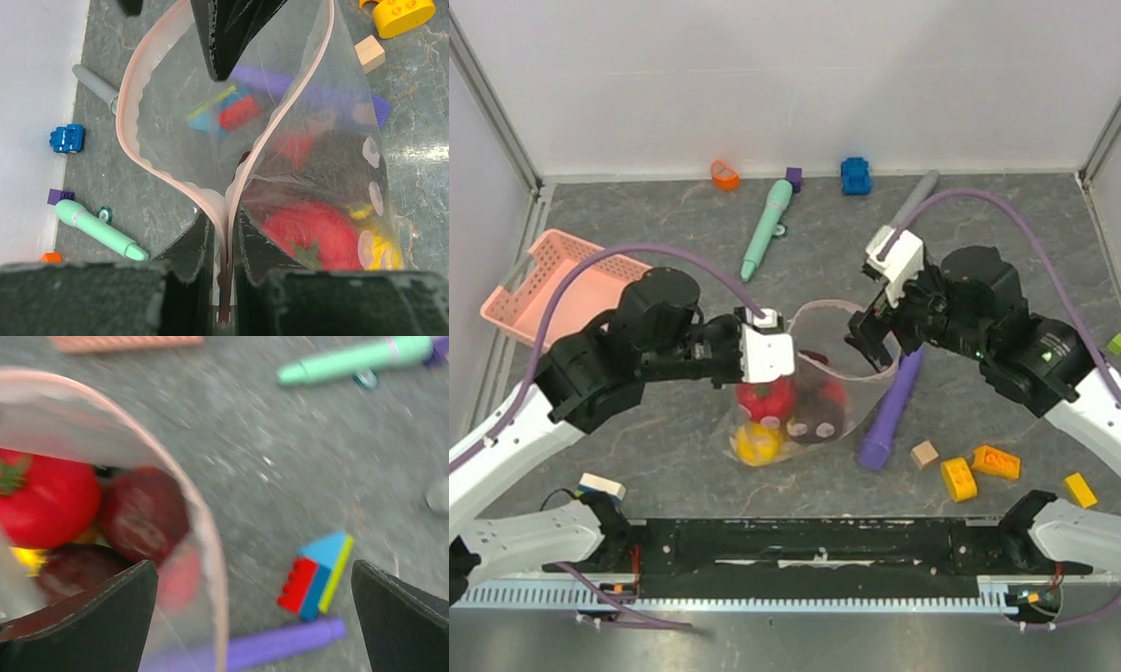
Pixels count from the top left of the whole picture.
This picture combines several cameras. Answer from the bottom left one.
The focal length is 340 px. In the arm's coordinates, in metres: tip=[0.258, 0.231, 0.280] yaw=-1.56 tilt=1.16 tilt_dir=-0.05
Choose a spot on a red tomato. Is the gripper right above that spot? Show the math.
Red tomato: pixel (38, 498)
Spot straight below the gripper: (223, 599)
Error right in the picture ≈ -0.125 m
Error up in the picture ≈ 0.048 m
Picture right, in the arm's axes = (cos(yaw), sin(yaw)) = (cos(-1.56), sin(-1.56)) = (0.011, -1.000)
Picture up, in the arm's axes = (-sin(yaw), cos(yaw)) = (1.000, 0.011)
Move = error right · picture right + error up · picture up = -0.125 · (0.011, -1.000) + 0.048 · (1.000, 0.011) = (0.047, 0.126) m
Target = tip + move = (0.258, 0.231) + (0.047, 0.126) = (0.305, 0.357) m
Distance to move = √(0.047² + 0.126²) = 0.134 m
Lined up (within 0.02 m)? 0.134 ≥ 0.02, so no
